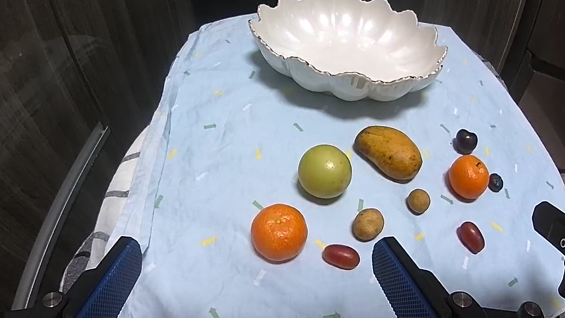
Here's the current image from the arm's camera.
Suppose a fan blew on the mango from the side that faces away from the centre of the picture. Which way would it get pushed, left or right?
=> left
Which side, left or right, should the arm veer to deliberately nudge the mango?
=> right
